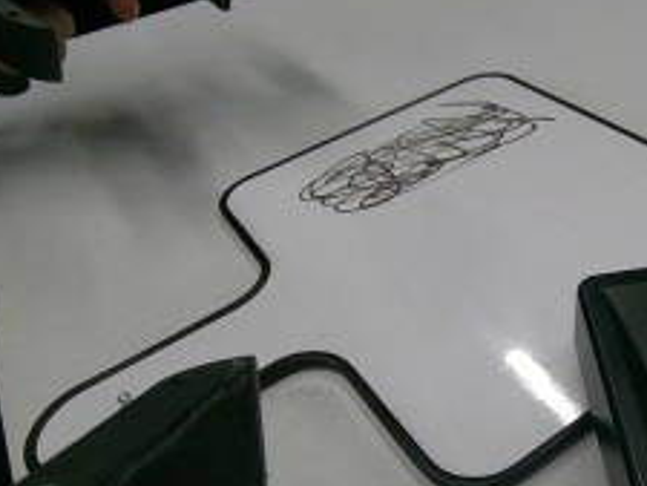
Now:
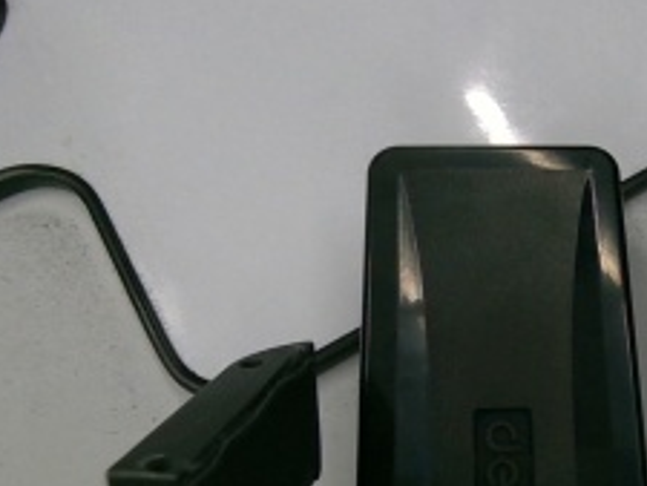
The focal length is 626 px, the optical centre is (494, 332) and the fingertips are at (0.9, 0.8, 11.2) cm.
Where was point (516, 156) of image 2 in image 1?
out of view
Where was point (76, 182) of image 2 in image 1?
[331, 359]
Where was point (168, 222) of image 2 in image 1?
[405, 375]
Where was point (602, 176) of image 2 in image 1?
out of view
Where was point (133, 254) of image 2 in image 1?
[384, 398]
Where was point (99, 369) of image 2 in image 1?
out of view
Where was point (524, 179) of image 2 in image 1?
out of view
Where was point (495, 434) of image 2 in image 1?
out of view
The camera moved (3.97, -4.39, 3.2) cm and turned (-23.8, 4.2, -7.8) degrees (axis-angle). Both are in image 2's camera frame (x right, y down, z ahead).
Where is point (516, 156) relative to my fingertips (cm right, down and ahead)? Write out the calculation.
Same point in image 1: out of view, so can't triangulate
Depth ~ 11.9 cm
Right of the camera = (x - centre x) * depth / focal length = (516 - 494) * 11.9 / 626 = 0.4 cm
Down from the camera = (y - centre y) * depth / focal length = (156 - 332) * 11.9 / 626 = -3.3 cm
Offset = (right, down, depth) - fingertips = (0.4, -3.3, 11.9) - (0.9, 0.8, 11.2) = (-0.5, -4.1, 0.7) cm
Would closing now pinch that exact spot? no
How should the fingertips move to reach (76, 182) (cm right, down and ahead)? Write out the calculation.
Same point in image 1: (331, 359)
Lens distortion: small
Corrected for the turn = (331, 359) rotated by (23.8, -4.2, 7.8) degrees = (282, 56)
Parallax in x = 282 - 76 = 206 px
Pixels from centre = 282 - 494 = -212 px
Depth = (focal length * move right - pixels from centre * move ahead) / parallax = (626 * 3.97 - (-212) * 3.2) / 206 = (2485.22 - (-678.4)) / 206 = 3163.62 / 206 = 15.4 cm
Right of the camera = (x - centre x) * depth / focal length = (76 - 494) * 15.4 / 626 = -10.3 cm
Down from the camera = (y - centre y) * depth / focal length = (182 - 332) * 15.4 / 626 = -3.7 cm
Offset = (right, down, depth) - fingertips = (-10.3, -3.7, 15.4) - (0.9, 0.8, 11.2) = (-11.2, -4.5, 4.2) cm
Would closing now pinch that exact spot? no
